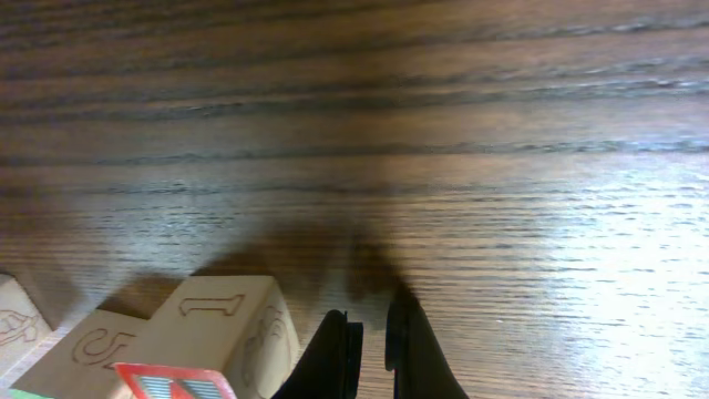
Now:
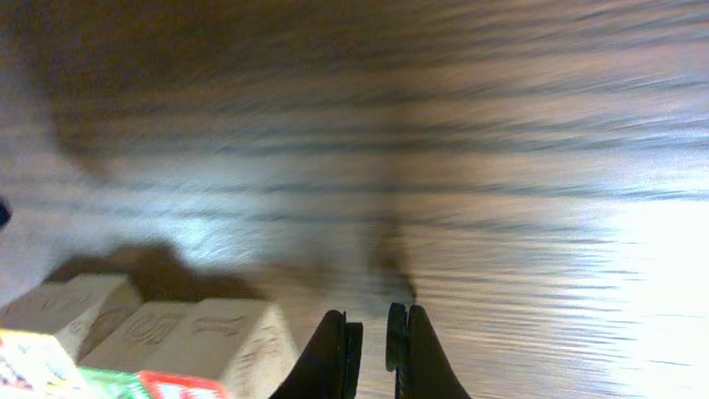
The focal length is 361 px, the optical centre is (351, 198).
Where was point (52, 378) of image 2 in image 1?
out of view
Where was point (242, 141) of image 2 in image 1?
[126, 108]
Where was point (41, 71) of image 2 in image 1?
out of view
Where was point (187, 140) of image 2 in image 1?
[67, 109]
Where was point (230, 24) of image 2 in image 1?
out of view
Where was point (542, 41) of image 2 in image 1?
out of view
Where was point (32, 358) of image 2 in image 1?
out of view
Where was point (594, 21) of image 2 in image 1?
out of view
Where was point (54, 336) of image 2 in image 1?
out of view
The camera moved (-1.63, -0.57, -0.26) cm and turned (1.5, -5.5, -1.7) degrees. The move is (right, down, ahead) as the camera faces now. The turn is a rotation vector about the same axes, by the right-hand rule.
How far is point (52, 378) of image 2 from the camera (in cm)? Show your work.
Same point in image 1: out of view, so can't triangulate
Depth by eye ~ 11.9 cm
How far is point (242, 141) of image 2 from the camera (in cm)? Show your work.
Same point in image 1: (126, 108)
Lens distortion: small
With the camera's turn undone = (126, 108) rotated by (-1.5, 5.5, 1.7) degrees = (175, 117)
Parallax in x = 175 - 242 = -67 px
Pixels from centre = 175 - 351 = -176 px
Depth = (focal length * move right - pixels from centre * move ahead) / parallax = (361 * (-1.63) - (-176) * (-0.26)) / (-67) = (-588.43 - 45.76) / (-67) = -634.19 / (-67) = 9.5 cm
